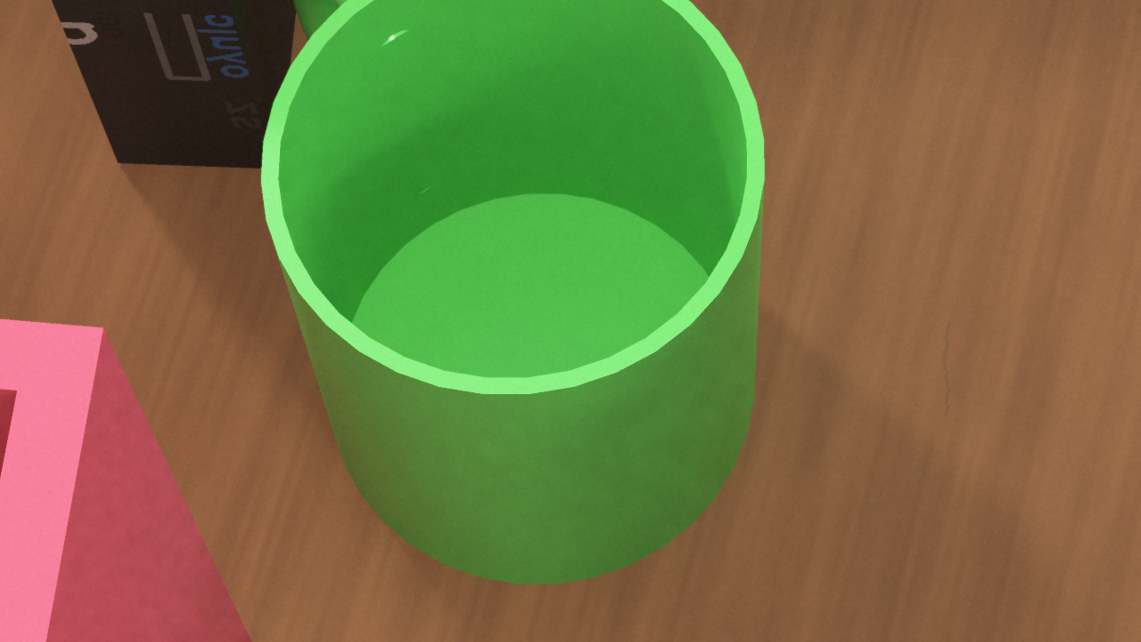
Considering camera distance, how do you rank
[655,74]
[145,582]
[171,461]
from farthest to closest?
[171,461] > [655,74] > [145,582]

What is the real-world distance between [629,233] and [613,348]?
0.085ft

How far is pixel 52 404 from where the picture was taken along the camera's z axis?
0.431 meters

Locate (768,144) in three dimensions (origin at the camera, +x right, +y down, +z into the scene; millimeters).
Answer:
(42, -37, 632)

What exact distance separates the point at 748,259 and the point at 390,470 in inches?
3.38

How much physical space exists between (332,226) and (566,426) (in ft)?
0.272

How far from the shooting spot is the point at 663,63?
1.808ft

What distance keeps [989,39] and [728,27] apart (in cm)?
5.6

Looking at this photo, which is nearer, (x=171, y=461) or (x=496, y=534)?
(x=496, y=534)

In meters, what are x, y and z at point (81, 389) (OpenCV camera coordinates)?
(-0.071, 0.010, 0.432)

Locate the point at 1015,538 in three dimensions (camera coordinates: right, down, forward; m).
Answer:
(0.089, 0.043, 0.596)

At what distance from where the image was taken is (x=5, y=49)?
648 mm

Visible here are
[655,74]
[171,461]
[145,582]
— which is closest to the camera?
[145,582]

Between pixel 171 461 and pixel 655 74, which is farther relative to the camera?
pixel 171 461

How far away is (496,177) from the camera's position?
616 millimetres

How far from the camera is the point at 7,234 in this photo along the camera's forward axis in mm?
631

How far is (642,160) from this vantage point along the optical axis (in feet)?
1.956

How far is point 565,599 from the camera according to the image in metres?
0.595

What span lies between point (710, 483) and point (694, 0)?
11.6 centimetres

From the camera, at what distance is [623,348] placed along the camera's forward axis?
2.004 feet

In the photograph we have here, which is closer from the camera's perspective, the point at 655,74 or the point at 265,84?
the point at 655,74

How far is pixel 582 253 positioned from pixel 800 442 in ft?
0.198

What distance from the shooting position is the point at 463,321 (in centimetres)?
61.5
